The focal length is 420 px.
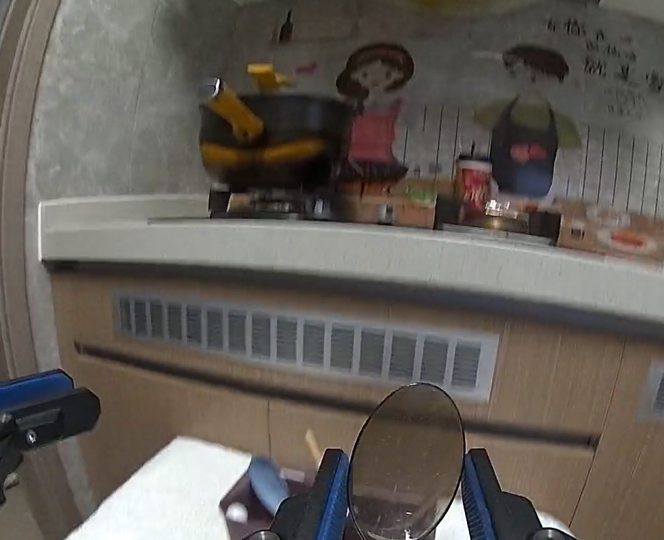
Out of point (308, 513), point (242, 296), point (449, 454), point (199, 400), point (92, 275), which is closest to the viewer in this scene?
point (308, 513)

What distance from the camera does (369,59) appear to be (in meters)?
1.01

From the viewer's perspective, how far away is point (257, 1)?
3.597ft

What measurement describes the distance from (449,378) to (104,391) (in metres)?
0.61

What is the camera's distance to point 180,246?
53.9cm

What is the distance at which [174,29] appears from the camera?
2.930 ft

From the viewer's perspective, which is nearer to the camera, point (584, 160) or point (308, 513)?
point (308, 513)

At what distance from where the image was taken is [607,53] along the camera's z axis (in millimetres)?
796

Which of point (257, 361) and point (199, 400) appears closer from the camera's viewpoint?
point (257, 361)

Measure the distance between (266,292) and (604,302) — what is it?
0.40 meters

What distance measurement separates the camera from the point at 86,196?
0.77 m

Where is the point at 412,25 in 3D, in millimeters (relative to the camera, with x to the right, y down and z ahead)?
(176, -651, 960)

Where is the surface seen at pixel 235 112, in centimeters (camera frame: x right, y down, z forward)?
(-14.6, -23.3, 58.0)

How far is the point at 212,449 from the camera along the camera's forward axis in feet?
1.88

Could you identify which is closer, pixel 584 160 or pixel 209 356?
pixel 209 356

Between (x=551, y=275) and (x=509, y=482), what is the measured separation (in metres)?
0.27

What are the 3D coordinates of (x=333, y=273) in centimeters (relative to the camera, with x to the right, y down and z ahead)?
(0.1, 0.4, 47.2)

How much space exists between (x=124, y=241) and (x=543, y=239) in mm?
633

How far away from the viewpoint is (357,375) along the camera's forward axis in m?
0.50

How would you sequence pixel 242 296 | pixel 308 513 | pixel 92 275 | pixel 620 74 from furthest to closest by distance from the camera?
pixel 620 74, pixel 92 275, pixel 242 296, pixel 308 513

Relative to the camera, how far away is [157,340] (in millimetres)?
607

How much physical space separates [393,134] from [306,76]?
0.30 m

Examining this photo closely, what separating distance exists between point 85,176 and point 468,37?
36.53 inches
